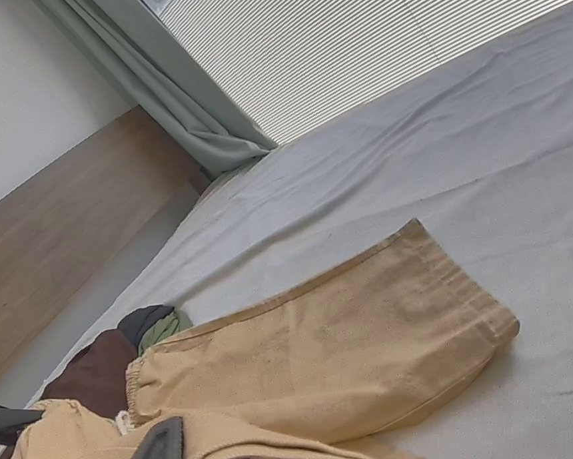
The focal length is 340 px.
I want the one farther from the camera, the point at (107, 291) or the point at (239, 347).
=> The point at (107, 291).
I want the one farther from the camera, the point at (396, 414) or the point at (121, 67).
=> The point at (121, 67).
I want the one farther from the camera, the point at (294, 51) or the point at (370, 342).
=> The point at (294, 51).
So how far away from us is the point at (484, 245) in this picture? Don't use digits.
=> Thirty-six centimetres.
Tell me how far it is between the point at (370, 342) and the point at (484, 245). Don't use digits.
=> Sixteen centimetres.
